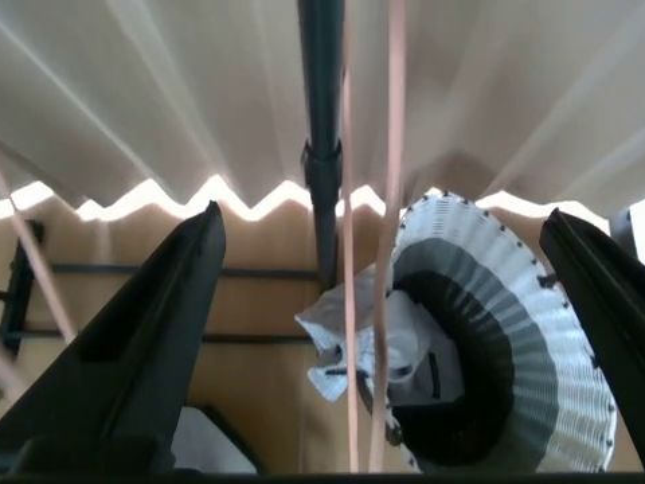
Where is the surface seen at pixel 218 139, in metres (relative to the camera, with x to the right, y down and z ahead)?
(-0.195, -0.195, 0.853)

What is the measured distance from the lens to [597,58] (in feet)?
1.97

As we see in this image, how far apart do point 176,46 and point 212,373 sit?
2.187ft

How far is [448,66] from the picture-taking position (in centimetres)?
67.3

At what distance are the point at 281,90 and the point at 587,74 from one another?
0.48 metres

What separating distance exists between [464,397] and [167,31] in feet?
2.83

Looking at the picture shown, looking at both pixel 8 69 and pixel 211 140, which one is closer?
pixel 8 69

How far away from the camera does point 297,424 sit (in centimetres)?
95.4

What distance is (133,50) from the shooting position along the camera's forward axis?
0.63 m

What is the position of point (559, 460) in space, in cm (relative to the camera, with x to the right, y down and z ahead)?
(35.2, 32.4, 61.8)

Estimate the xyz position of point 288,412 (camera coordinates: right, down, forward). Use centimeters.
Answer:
(-7.1, 37.1, 96.1)

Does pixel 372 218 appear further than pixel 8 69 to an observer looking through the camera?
Yes

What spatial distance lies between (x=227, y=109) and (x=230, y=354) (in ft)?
1.73

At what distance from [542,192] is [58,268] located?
112.8cm

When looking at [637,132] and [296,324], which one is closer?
[637,132]

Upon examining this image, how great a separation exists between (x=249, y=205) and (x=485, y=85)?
1.915ft

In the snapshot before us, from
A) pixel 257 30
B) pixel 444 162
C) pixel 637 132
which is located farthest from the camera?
pixel 444 162

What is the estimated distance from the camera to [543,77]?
656mm

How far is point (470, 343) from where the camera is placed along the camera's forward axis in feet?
3.04

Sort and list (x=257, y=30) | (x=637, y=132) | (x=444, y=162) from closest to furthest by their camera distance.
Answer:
(x=257, y=30), (x=637, y=132), (x=444, y=162)

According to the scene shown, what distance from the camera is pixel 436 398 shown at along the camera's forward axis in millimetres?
924

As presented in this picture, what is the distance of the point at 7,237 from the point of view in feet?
3.44

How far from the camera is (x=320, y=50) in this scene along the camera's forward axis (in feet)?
0.62
